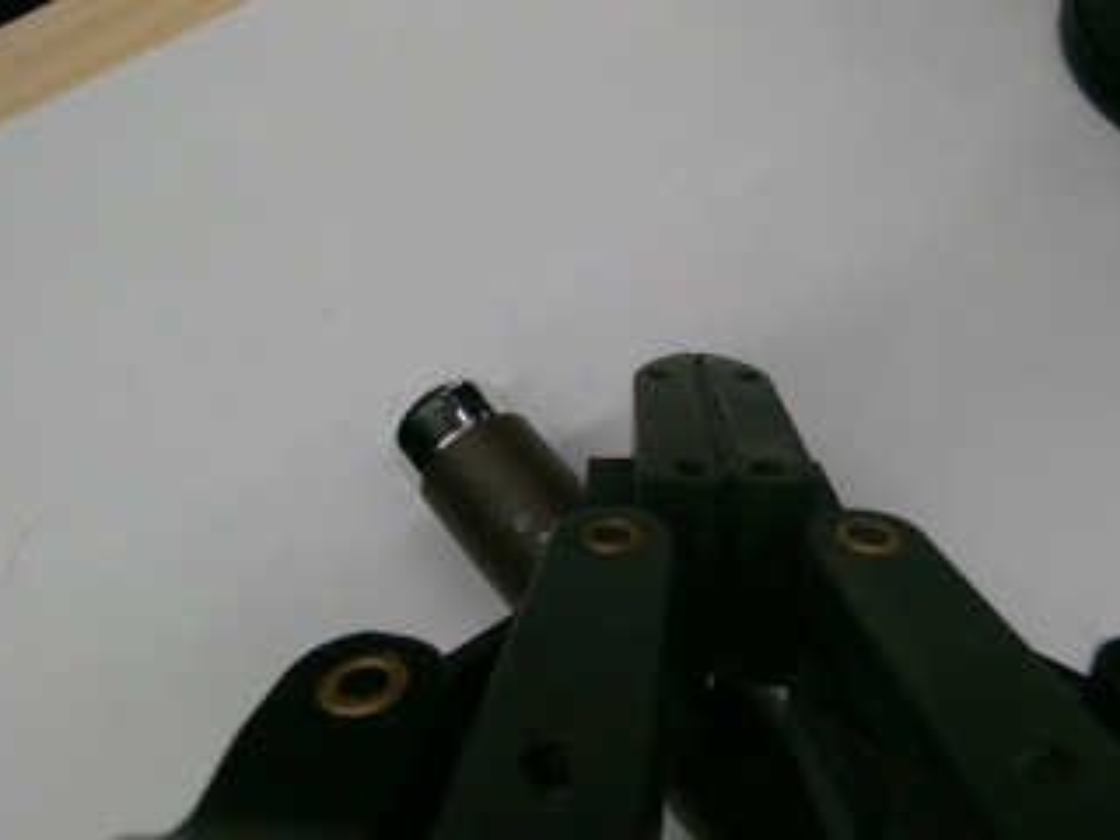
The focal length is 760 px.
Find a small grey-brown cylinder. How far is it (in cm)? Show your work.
Location: (488, 484)
Endpoints: (444, 524), (542, 434)
Size in the image = √((542 - 444)² + (524 - 434)²) = 133 px
Real size ≈ 1.7 cm
Depth = focal length × real size / size in the image = 760 × 1.7 / 133 = 9.7 cm
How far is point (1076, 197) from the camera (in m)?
0.127
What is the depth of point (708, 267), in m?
0.134
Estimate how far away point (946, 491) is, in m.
0.110
